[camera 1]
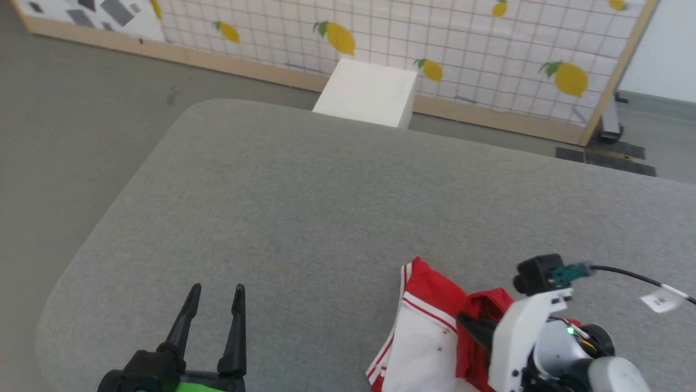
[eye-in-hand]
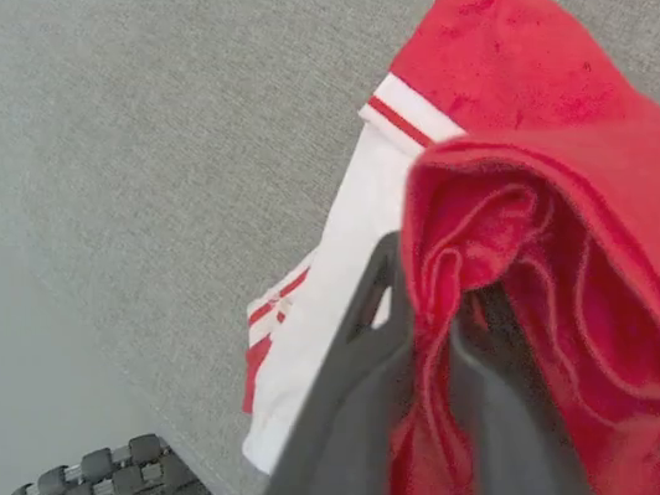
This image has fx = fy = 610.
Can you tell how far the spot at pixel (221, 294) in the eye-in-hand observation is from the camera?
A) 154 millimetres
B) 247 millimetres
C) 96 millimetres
B
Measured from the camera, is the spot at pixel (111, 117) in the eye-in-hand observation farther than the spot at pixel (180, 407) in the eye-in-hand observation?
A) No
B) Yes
B
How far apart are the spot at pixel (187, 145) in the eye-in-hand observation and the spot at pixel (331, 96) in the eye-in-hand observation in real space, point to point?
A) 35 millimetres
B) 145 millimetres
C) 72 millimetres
C
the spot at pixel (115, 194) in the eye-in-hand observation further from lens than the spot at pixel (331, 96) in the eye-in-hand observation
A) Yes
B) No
A
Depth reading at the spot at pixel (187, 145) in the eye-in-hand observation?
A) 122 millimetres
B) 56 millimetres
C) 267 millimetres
C
